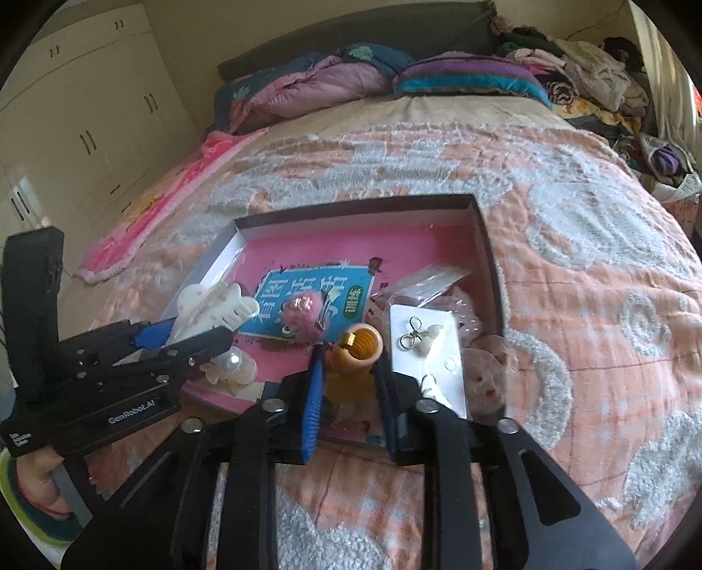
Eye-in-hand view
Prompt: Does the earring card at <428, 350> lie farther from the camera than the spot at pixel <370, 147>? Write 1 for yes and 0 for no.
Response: 0

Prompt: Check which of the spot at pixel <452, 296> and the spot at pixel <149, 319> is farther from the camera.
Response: The spot at pixel <149, 319>.

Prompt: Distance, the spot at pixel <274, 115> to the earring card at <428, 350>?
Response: About 1323 mm.

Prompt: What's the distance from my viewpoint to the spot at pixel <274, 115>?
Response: About 1056 mm.

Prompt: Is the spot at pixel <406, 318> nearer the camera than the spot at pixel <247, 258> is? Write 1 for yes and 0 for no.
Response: 1

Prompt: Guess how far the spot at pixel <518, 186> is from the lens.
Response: About 290 mm.

